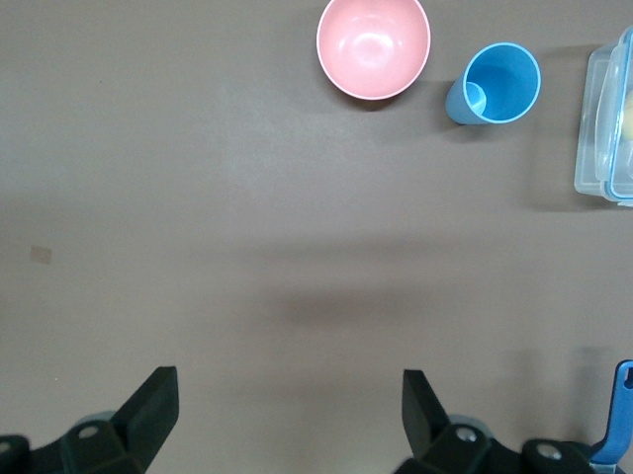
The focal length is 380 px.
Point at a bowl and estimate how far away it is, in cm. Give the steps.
Pixel: (372, 41)
Opposite edges: (317, 49), (428, 49)
Span in the image = 428 − 317 = 111 px
True span ≈ 13.4 cm
Depth = focal length × true span ÷ span in the image = 380 × 13.4 ÷ 111 = 45.9 cm
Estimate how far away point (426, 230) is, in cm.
53.8
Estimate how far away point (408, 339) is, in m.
0.56
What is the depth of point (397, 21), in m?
0.47
